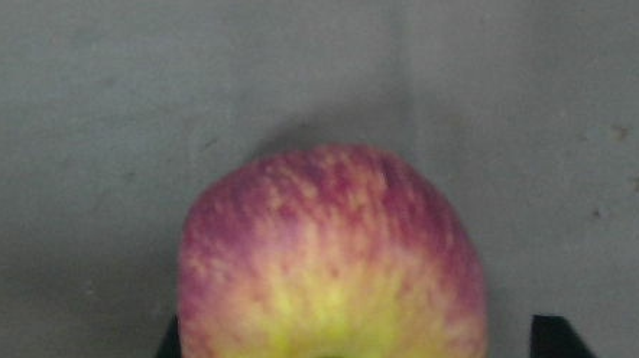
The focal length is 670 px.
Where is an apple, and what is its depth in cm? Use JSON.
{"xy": [334, 328], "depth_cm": 10.3}
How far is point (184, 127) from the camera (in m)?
0.16
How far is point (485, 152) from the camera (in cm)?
16.4
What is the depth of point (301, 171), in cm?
11.6
